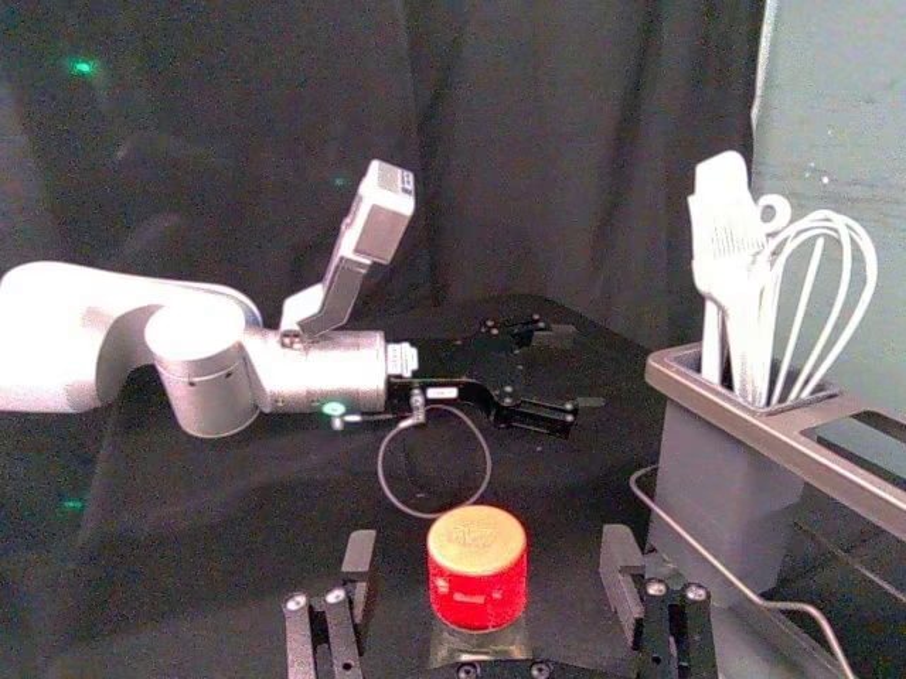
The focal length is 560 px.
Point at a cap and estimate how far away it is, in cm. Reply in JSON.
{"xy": [476, 543], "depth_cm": 15.9}
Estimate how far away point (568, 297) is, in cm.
90.9
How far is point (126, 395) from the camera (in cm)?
61.4
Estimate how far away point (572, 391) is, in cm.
58.9
